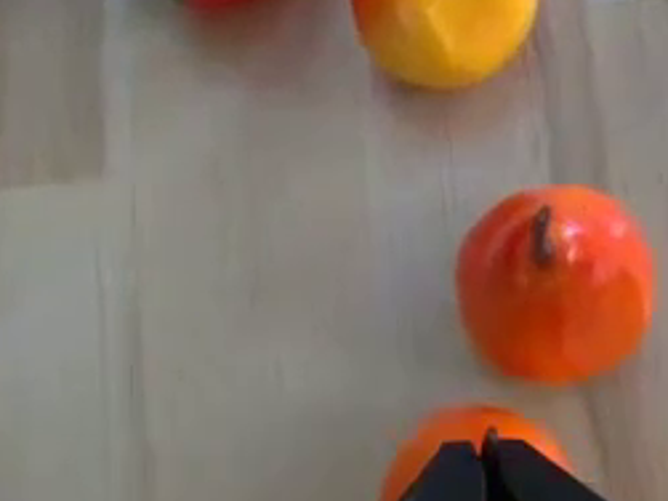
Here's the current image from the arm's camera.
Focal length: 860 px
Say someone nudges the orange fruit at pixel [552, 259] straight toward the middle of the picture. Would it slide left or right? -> left
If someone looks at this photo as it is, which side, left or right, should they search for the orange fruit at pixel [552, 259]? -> right
